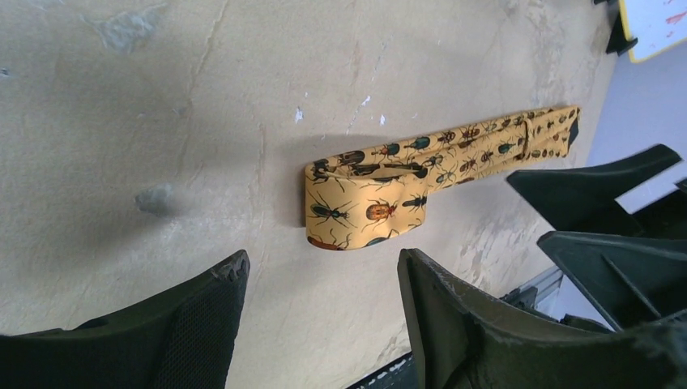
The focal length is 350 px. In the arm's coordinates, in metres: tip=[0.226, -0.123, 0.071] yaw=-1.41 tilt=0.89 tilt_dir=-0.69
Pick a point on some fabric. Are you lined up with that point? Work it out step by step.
Fabric: pixel (370, 185)
Spot straight below the gripper: (255, 217)
Offset right in the picture ≈ 0.047 m
Offset up in the picture ≈ 0.018 m
Picture right, in the arm's axes = (cos(yaw), sin(yaw)) = (cos(-1.41), sin(-1.41)) = (0.160, -0.987)
Picture up, in the arm's axes = (-sin(yaw), cos(yaw)) = (0.987, 0.160)
Move = offset right · picture right + offset up · picture up = 0.047 · (0.160, -0.987) + 0.018 · (0.987, 0.160) = (0.025, -0.044) m
New position = tip + move = (0.226, -0.123) + (0.025, -0.044) = (0.251, -0.167) m
Distance to move = √(0.025² + (-0.044)²) = 0.051 m
Lined up (within 0.02 m)? 0.051 ≥ 0.02, so no
